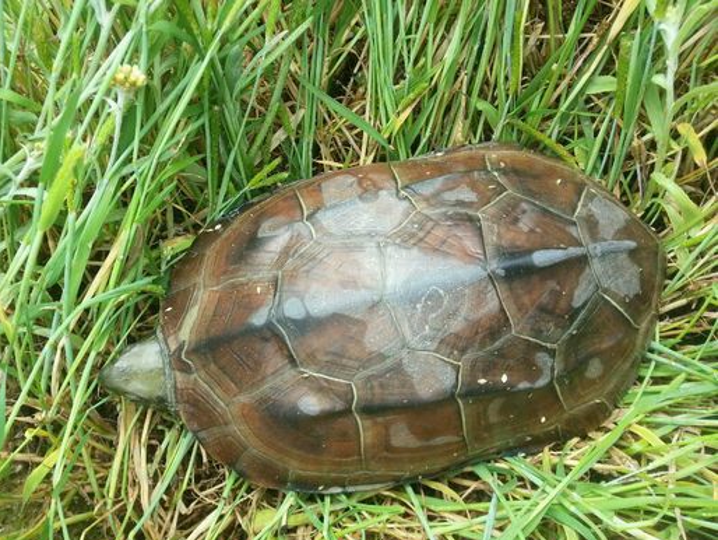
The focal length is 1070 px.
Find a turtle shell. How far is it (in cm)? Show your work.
Location: (408, 321)
Endpoints: (173, 371), (660, 266)
Apparent span = sqrt((660 - 173)^2 + (371 - 266)^2) = 498 px
True span: about 17.5 cm
Distance from the camera = focal length * true span / apparent span = 1070 * 17.5 / 498 = 37.6 cm
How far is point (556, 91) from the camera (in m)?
0.415
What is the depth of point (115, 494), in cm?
40.0
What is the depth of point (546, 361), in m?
0.375
